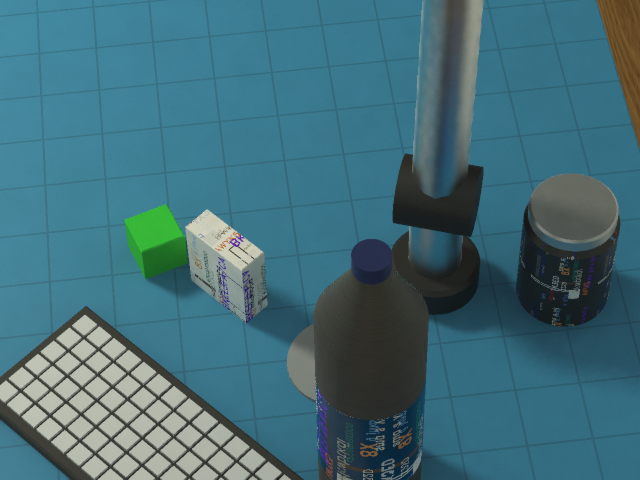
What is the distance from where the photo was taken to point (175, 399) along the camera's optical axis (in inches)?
66.28

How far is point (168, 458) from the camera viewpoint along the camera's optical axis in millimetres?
1651

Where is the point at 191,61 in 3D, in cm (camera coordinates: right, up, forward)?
(-13.0, 18.0, 194.7)

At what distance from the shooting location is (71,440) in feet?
5.446

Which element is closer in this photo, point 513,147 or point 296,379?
point 296,379

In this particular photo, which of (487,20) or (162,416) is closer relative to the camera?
(162,416)

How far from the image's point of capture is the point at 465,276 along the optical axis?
1736 mm

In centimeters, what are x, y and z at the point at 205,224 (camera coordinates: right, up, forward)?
(-10.2, 1.4, 171.8)

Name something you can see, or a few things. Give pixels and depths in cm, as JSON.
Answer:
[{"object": "bottle", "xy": [370, 371], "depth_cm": 145.1}, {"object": "jar", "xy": [567, 249], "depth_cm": 165.2}]

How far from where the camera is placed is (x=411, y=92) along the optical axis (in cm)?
191.8

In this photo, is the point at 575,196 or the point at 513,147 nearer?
the point at 575,196

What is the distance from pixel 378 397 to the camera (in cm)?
148.1

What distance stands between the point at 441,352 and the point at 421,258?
8.7 centimetres

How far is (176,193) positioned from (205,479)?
1.072ft

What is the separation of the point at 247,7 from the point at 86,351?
1.499ft

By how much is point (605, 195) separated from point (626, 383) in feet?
0.559

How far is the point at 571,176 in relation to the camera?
168.5 cm

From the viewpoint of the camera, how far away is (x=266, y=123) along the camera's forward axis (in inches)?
74.65
